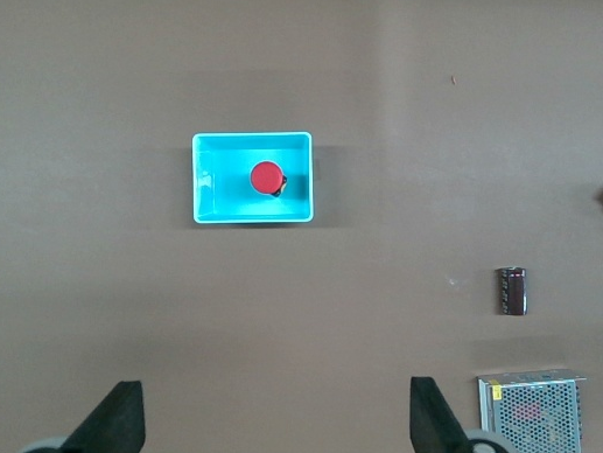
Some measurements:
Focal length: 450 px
Report the depth value at pixel column 530, row 122.
It's about 0.608 metres away.

depth of pixel column 549, row 336
Somewhere near 0.620 metres.

Give the depth of pixel column 292, row 183 relative to the camera.
Around 0.619 metres.

Distance from pixel column 549, row 336 to pixel column 41, row 304?
Just about 0.705 metres.

Find the distance between pixel column 84, row 37 and the camera.
That's 0.611 metres.

How distant is pixel column 491, row 218 from pixel column 84, row 37?
Around 0.609 metres, point to point.

Does pixel column 41, row 304 lie beyond 1 metre of the camera? Answer yes or no.
no

Please estimate how far pixel column 530, row 122 lies from pixel column 117, row 15.
Somewhere around 0.582 metres.

